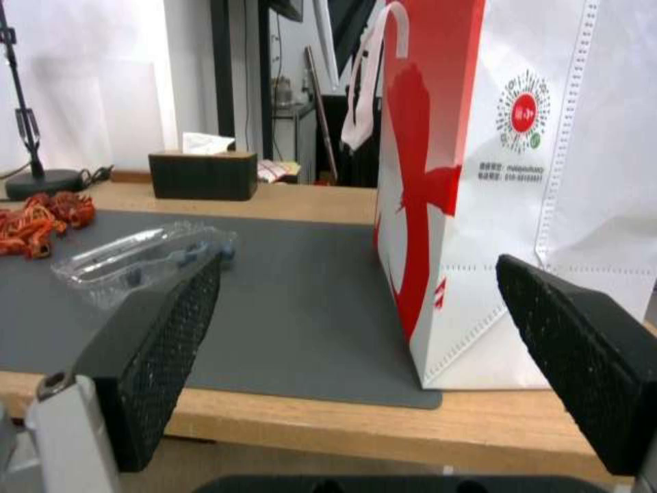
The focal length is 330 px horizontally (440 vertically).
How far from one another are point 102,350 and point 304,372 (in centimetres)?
26.4

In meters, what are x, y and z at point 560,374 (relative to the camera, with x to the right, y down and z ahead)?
(0.063, 0.025, 0.089)

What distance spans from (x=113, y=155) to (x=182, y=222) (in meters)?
0.45

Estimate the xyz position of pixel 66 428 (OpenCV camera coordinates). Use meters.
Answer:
(-0.048, 0.024, 0.061)

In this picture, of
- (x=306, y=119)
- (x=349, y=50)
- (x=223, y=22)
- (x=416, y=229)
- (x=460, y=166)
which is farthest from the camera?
(x=306, y=119)

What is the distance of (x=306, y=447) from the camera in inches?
10.74

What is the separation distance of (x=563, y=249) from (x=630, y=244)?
1.98 inches

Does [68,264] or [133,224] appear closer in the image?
[68,264]

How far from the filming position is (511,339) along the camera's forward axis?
0.28 m

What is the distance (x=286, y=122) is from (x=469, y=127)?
176.8 centimetres

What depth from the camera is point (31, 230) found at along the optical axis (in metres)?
0.53

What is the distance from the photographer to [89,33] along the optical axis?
836 millimetres

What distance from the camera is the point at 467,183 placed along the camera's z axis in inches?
9.49

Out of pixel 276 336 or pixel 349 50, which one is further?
pixel 349 50

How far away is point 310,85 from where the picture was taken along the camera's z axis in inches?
98.90

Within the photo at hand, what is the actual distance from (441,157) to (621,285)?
0.17 meters

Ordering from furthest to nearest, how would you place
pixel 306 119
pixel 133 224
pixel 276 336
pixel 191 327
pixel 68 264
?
pixel 306 119
pixel 133 224
pixel 68 264
pixel 276 336
pixel 191 327

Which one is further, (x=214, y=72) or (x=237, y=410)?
(x=214, y=72)

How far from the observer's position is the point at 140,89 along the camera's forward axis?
0.83m

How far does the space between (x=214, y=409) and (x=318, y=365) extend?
0.336 ft

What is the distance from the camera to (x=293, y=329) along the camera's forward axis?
38.2 centimetres

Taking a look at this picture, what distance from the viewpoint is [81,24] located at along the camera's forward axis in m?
0.83

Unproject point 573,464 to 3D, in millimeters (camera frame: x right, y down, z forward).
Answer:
(190, 125, 256)
